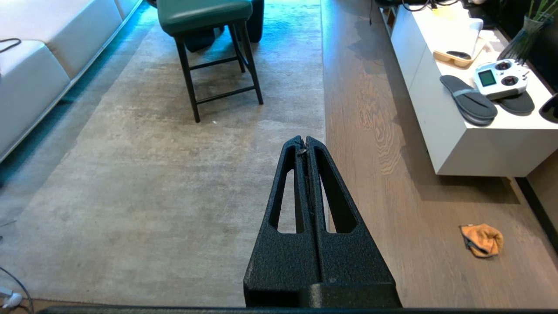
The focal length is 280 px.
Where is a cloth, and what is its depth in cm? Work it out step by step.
Location: (481, 240)
Opposite edges: (481, 224), (482, 257)
Size in the image = √((482 − 481)² + (257 − 224)²) = 33 px
Actual size ≈ 13.6 cm
Depth = focal length × actual size / size in the image = 280 × 13.6 / 33 = 115.4 cm
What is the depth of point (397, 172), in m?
1.408
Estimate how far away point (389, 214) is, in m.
1.269
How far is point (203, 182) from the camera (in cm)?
141.8
